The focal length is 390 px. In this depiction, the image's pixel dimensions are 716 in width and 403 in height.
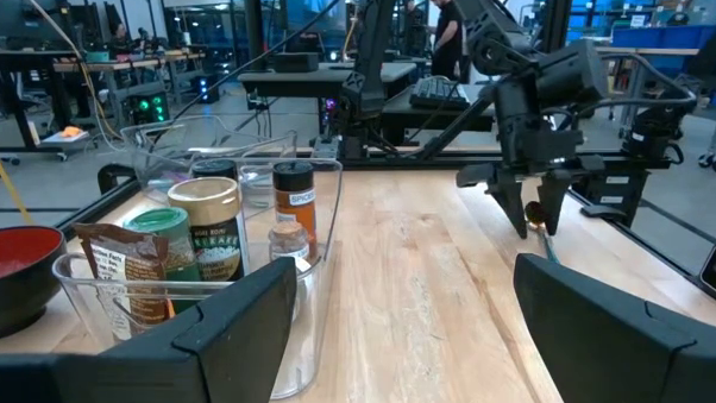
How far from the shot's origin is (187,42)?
15.781ft

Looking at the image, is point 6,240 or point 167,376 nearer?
point 167,376

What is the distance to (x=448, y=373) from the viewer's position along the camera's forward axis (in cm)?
29.5

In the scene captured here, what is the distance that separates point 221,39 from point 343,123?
491.6cm

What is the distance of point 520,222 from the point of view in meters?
0.484

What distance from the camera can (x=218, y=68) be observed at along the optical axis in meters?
5.025

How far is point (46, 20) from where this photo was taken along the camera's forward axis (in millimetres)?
3566

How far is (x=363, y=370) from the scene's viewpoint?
301 mm

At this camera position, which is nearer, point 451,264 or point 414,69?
point 451,264

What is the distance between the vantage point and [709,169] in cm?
315.8

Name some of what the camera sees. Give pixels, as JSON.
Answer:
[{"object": "person", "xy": [441, 26]}]

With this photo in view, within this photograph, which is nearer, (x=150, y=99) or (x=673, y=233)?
(x=673, y=233)

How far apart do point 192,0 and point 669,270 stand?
5552 millimetres

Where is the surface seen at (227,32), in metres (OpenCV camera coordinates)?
(-1.660, -2.154, 4.912)

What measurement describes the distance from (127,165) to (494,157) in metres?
0.678

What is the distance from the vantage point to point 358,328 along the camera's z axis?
0.344 metres

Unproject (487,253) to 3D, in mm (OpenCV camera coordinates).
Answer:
(154, 63, 457)

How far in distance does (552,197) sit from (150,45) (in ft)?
16.657
